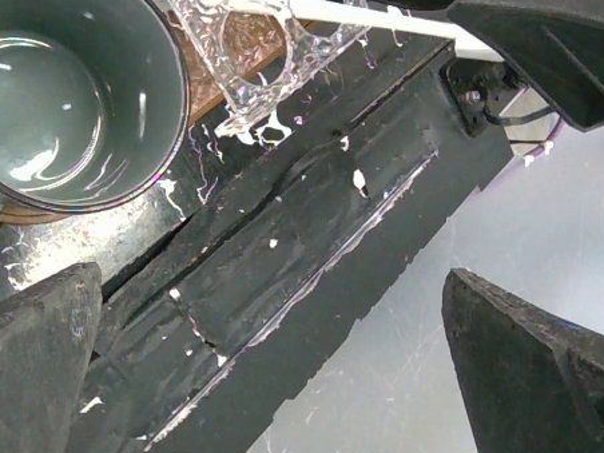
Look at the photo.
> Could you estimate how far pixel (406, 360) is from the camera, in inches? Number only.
18.5
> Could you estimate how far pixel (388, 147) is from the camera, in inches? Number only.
18.1
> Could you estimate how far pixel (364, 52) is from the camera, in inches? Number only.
17.3
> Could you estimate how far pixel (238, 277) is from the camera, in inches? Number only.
14.8
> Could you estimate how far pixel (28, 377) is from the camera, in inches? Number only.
4.1
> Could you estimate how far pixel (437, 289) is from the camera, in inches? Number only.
19.4
